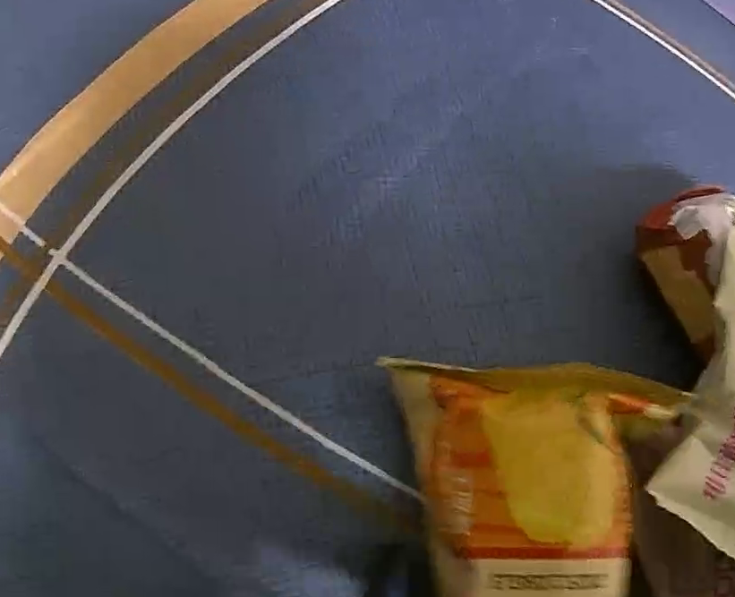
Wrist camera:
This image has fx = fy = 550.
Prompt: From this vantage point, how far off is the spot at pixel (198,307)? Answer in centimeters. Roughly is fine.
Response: 14

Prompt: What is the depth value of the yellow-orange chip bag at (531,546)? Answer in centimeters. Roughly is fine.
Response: 8

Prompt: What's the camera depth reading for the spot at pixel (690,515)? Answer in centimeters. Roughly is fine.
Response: 8

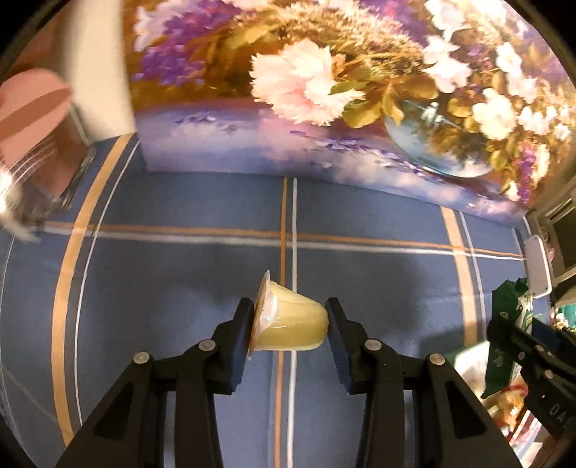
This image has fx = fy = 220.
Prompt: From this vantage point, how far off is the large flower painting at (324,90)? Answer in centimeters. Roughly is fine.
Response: 14

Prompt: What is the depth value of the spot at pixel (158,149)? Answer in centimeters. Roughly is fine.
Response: 18

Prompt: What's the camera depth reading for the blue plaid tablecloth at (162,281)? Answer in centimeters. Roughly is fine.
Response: 16

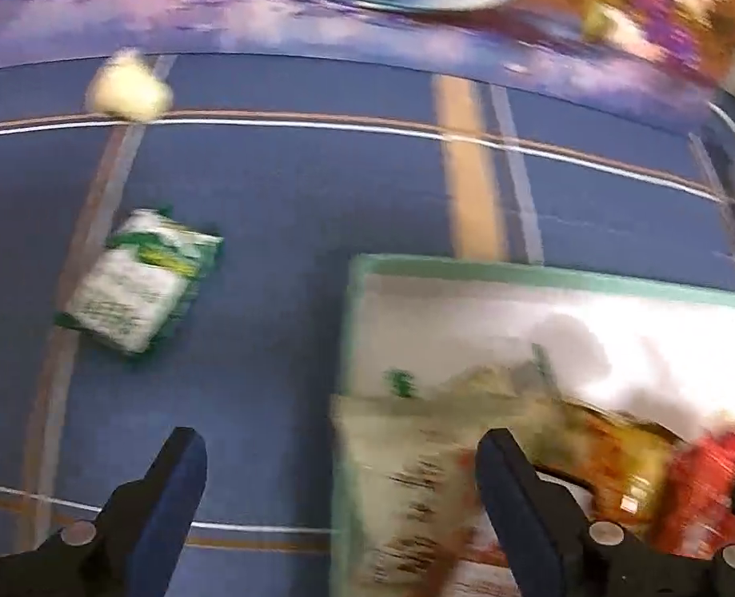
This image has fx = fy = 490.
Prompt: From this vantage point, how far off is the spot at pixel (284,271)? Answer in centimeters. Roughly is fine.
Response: 24

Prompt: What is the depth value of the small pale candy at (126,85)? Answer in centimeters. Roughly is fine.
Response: 24

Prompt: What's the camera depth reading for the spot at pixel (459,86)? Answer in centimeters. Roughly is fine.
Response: 32

